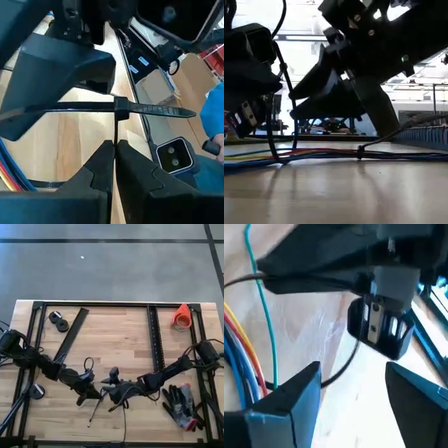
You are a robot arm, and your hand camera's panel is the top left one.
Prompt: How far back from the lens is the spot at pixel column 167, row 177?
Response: About 6.7 cm.

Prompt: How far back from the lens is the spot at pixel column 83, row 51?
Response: About 12.0 cm.

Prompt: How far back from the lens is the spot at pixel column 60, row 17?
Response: About 11.8 cm.

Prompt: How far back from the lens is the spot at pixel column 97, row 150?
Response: About 9.0 cm.

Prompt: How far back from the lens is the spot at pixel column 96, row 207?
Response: About 3.5 cm.

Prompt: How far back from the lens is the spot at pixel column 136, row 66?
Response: About 68.6 cm.

